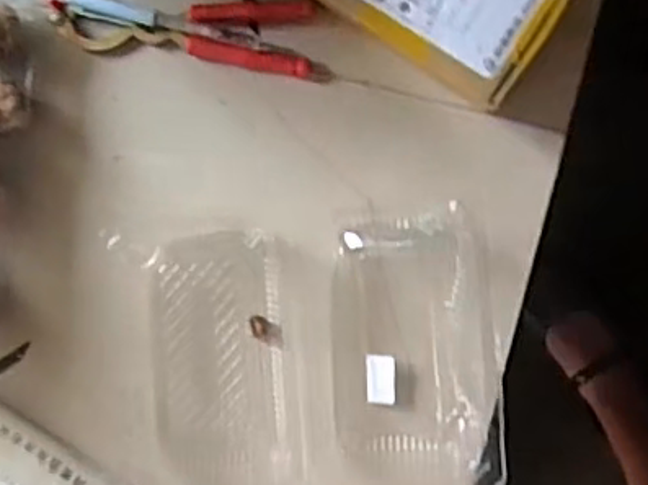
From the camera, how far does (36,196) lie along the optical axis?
0.59 m

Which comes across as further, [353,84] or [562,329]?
[562,329]

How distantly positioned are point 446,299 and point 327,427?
0.12 meters

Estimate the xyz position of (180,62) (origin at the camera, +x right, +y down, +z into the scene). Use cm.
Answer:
(-9.4, -11.7, 60.2)

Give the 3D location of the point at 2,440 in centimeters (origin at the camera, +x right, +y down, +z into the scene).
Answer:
(-20.2, 12.4, 57.9)

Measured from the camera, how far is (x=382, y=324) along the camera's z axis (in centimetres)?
61.0

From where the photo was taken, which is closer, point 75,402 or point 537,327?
point 75,402

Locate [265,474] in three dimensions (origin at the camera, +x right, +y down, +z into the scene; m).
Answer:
(-0.039, 0.154, 0.613)

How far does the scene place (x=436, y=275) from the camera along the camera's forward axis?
59.1 centimetres

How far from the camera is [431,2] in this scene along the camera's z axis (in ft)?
1.81

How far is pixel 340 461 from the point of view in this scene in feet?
2.01

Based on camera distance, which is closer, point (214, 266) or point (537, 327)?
point (214, 266)

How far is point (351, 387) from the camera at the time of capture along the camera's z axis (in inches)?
23.97

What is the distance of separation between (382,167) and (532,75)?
109 mm

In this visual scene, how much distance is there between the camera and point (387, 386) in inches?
23.67

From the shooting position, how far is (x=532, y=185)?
0.59 metres

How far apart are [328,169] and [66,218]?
0.17 meters

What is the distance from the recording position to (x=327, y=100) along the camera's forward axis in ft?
1.96

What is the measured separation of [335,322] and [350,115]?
13.5cm

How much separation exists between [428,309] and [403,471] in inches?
4.32
